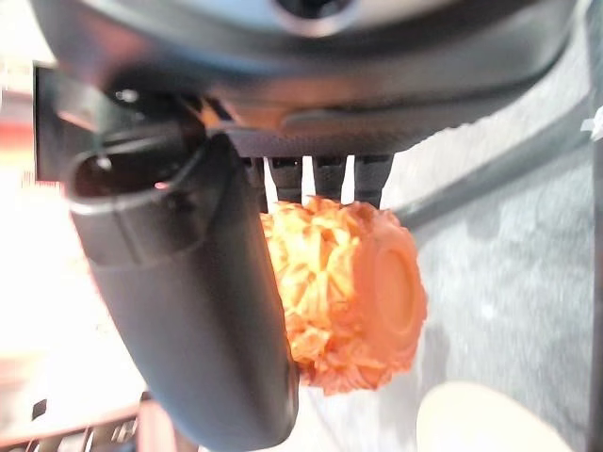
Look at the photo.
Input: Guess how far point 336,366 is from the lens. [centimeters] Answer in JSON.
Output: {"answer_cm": 9}
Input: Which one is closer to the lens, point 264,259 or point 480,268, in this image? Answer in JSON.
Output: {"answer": "point 264,259"}
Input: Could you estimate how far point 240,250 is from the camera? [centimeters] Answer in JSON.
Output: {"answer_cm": 6}
